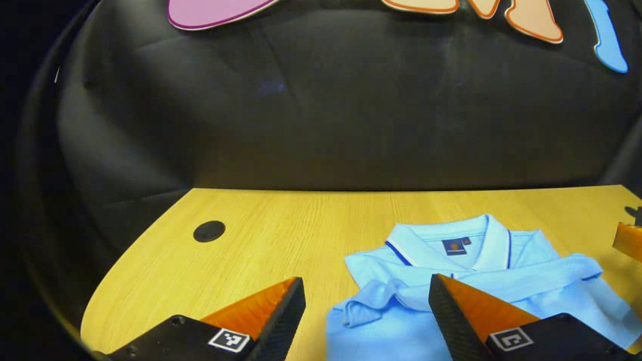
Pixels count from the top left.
Query: Which is farther from the spot the photo was taken from, the point at x=345, y=63 or the point at x=372, y=178?
Result: The point at x=372, y=178.
Query: how far apart the point at x=164, y=237 and the table @ x=262, y=239
A rough figure will do.
Result: 18 cm.
Query: Which one is closer to the lens, the point at x=164, y=237 or the point at x=433, y=29, in this image?
Result: The point at x=433, y=29.
Query: The table @ x=262, y=239 — depth? A rough figure will do.
Result: 32 cm.
